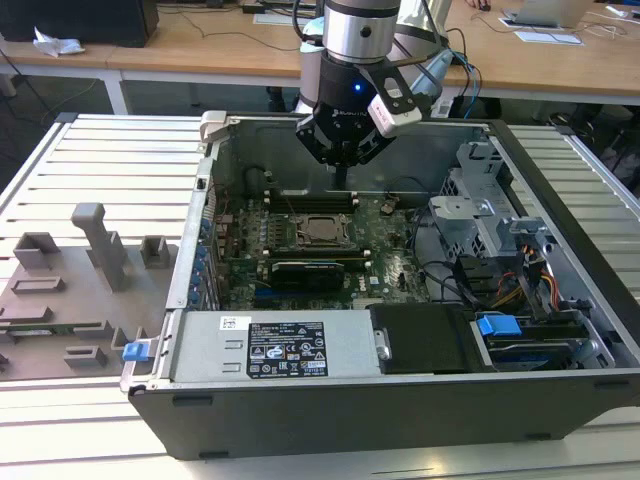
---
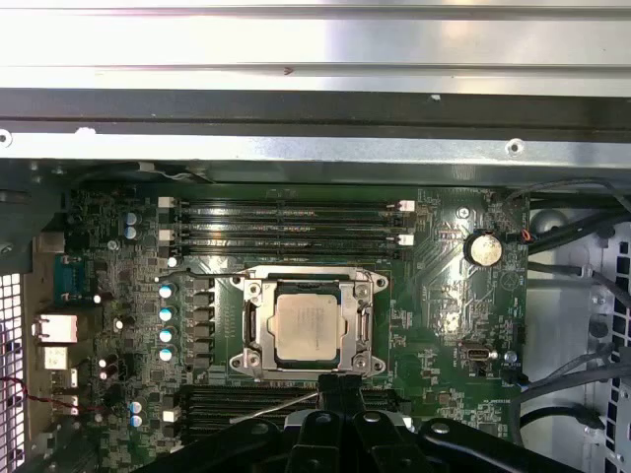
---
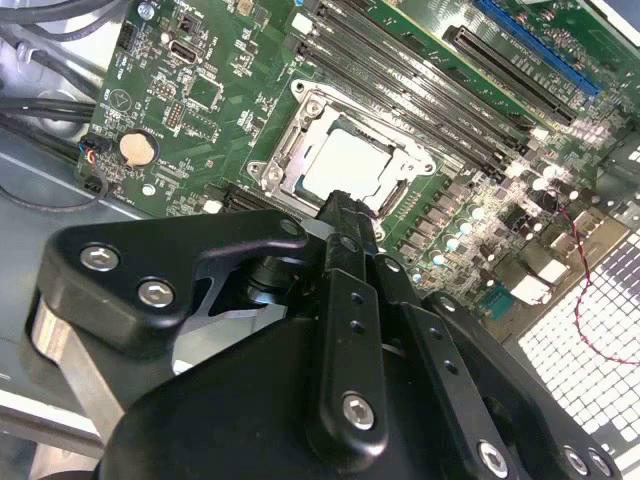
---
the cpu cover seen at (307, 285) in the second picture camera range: 253 mm
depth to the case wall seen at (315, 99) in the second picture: 103 mm
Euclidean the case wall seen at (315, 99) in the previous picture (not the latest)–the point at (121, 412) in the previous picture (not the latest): 257 mm
